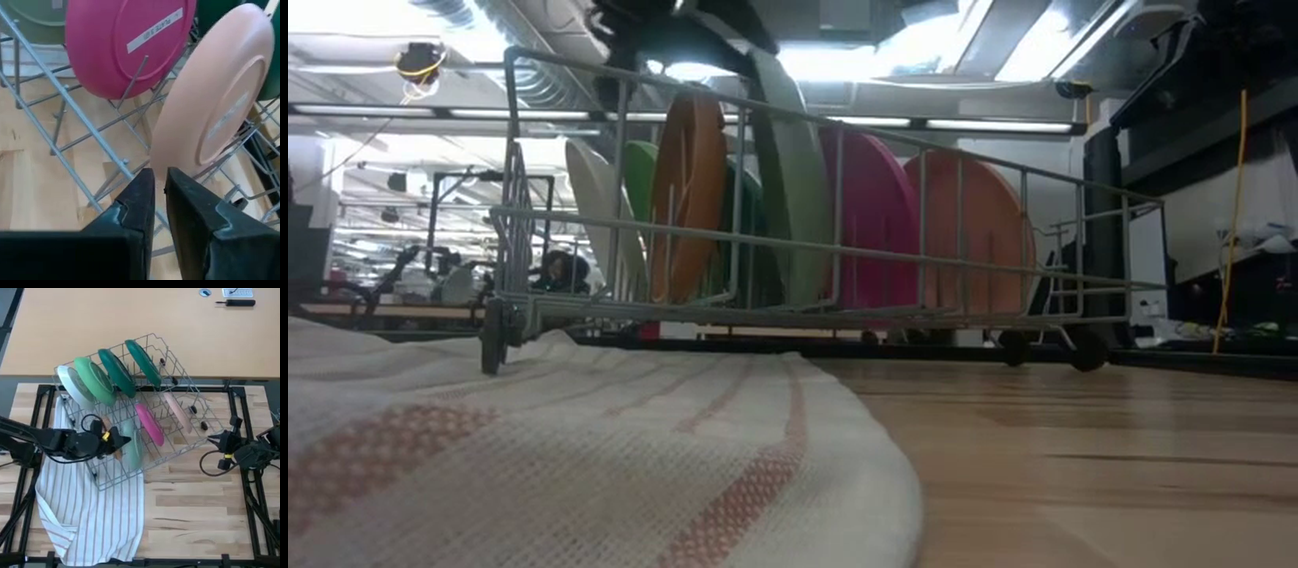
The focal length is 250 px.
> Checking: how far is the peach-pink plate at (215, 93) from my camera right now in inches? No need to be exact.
8 inches
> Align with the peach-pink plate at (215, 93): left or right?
right
